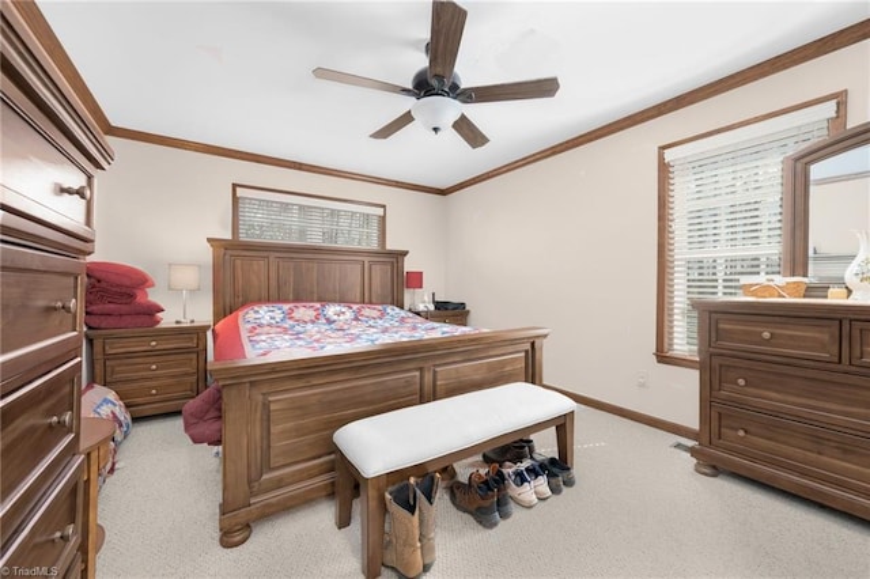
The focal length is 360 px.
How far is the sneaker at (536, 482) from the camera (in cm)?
192.5
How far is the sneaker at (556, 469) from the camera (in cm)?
203.1
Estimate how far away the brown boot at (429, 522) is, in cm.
143.3
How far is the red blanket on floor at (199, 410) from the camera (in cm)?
175.6
